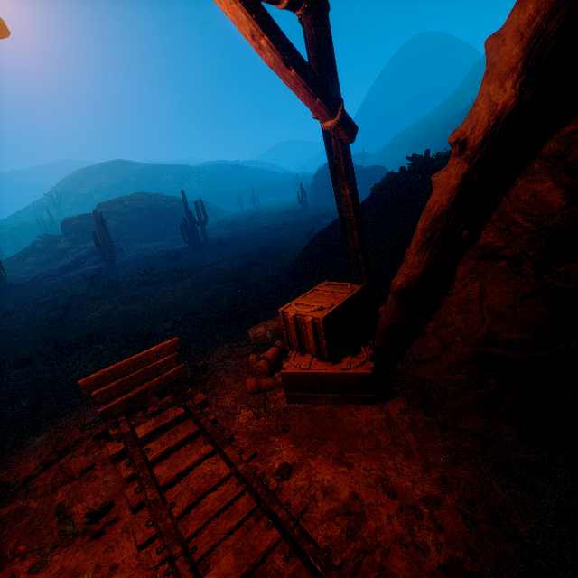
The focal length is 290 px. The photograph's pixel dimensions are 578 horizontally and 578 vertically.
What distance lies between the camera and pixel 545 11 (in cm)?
177

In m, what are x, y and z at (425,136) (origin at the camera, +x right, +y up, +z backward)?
(25.03, 27.84, -52.88)

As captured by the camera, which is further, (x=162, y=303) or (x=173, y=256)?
(x=173, y=256)

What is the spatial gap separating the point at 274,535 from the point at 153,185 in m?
86.7

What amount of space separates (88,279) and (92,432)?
1315 centimetres

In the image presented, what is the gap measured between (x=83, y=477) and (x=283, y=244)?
13.5 metres

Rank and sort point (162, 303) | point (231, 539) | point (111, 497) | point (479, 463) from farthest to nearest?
point (162, 303) → point (111, 497) → point (479, 463) → point (231, 539)

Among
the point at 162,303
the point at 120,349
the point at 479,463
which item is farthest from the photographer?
the point at 162,303

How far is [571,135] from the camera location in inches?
80.0

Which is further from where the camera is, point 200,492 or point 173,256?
point 173,256

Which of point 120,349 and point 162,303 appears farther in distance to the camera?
point 162,303

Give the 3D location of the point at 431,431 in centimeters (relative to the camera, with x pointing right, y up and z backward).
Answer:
(141, -141, -286)

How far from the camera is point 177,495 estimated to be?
2660mm

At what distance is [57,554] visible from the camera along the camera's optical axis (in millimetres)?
2406

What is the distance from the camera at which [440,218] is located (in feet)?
8.46

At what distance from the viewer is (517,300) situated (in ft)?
8.33

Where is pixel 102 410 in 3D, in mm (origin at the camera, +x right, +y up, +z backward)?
(-2256, -1469, -3496)

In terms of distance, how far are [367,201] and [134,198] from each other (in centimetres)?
3154

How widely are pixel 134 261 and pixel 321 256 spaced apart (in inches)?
647

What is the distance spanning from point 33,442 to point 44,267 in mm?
24802

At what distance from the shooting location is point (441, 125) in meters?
51.1

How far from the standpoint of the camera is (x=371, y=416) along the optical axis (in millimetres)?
3158

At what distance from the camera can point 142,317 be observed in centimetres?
887
